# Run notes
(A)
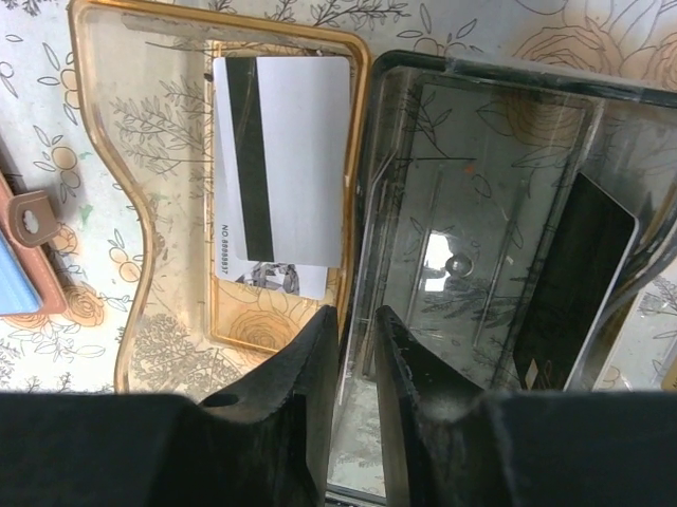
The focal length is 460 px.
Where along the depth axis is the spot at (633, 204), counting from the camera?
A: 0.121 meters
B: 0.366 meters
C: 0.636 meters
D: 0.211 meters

A

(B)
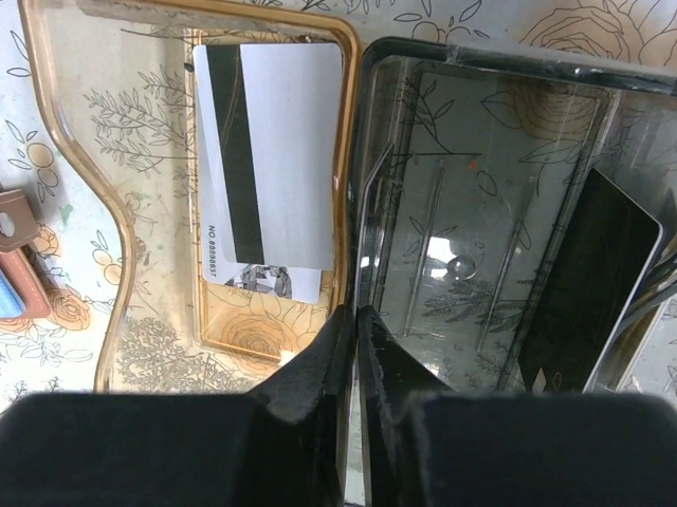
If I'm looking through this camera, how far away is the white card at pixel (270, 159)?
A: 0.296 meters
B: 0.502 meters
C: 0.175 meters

C

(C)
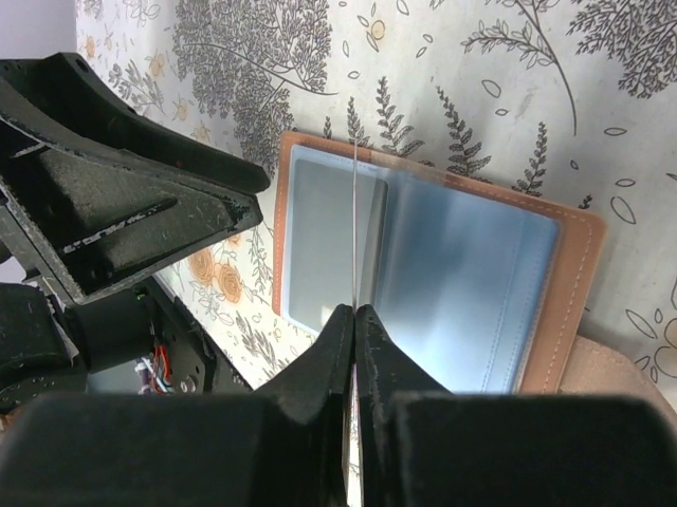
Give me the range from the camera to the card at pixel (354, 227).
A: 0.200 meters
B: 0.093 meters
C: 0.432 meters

A

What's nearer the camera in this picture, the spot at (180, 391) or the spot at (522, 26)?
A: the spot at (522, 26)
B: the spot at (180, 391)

A

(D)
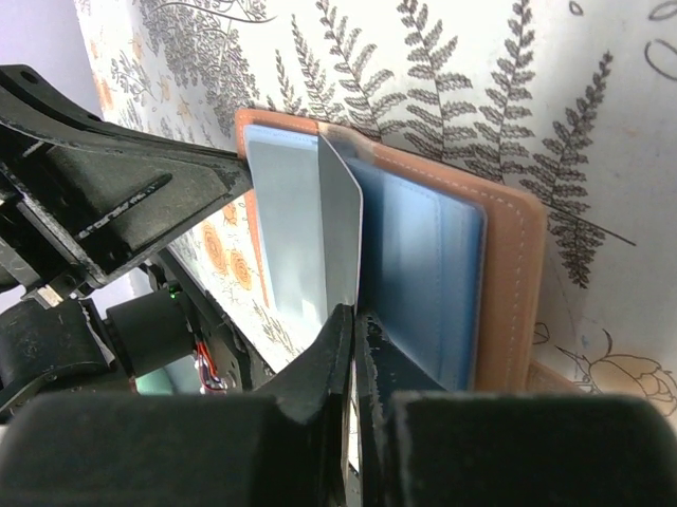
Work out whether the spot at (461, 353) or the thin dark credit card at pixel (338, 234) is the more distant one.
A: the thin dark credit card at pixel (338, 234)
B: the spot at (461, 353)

A

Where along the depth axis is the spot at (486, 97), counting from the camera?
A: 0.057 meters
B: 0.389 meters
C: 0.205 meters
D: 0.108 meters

D

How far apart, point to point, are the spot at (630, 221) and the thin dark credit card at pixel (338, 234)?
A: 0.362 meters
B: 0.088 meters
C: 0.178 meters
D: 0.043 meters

B

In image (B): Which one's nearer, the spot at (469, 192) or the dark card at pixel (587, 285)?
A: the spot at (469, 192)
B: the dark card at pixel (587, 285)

B

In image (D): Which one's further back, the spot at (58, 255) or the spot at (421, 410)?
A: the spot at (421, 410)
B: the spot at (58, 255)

B

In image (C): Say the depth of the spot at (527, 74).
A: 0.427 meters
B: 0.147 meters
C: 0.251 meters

B

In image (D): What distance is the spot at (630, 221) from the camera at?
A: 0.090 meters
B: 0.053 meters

A

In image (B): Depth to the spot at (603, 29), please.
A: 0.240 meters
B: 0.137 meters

B

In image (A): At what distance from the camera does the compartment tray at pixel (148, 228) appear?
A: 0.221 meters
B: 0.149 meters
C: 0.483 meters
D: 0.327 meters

A

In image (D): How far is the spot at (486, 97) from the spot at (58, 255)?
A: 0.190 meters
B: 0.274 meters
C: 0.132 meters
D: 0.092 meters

A

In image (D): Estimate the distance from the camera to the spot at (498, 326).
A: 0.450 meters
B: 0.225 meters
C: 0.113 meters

C

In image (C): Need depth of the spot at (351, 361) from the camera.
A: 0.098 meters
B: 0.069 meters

A

